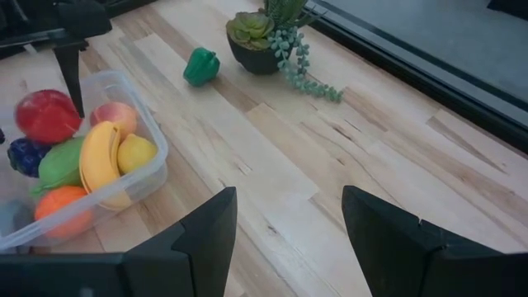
(1) Can I get the width of the dark green vegetable seen at (202, 68), in mm? No need to be exact. Just the number.
Solution: 44
(2) Between the dark green vegetable seen at (202, 68) and the lemon, which is at greater depth?
Solution: dark green vegetable
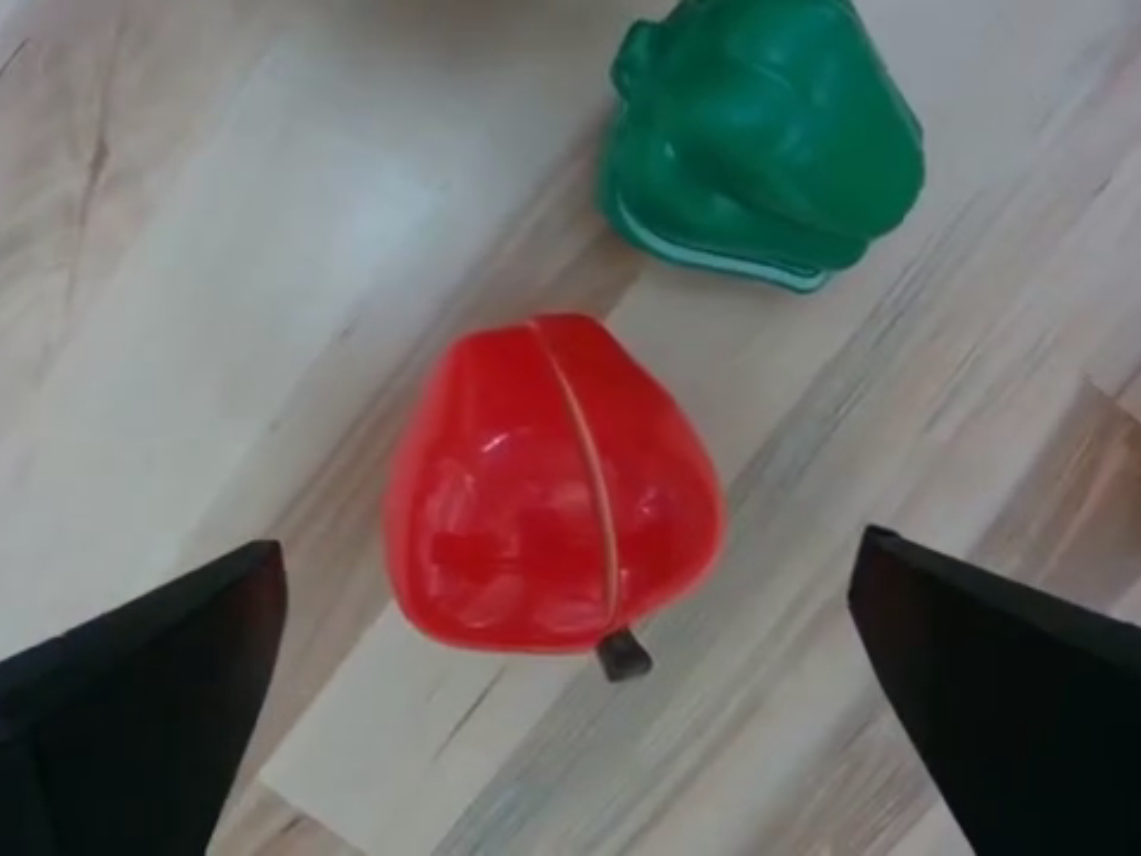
(3) Can I get the width of the red toy fruit, in mm? No need to be exact. Just the number.
Solution: 56
